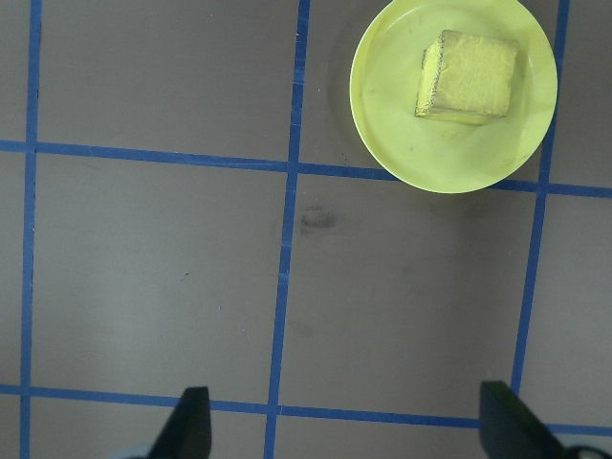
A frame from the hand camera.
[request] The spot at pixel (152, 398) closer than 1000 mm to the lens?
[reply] yes
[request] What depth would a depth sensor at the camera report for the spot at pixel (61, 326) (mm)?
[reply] 427 mm
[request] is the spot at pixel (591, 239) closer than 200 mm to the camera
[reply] no
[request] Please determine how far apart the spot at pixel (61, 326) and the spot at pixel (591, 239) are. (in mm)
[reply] 518 mm
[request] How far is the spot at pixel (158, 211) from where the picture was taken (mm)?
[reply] 417 mm
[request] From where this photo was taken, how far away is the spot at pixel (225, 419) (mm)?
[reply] 439 mm
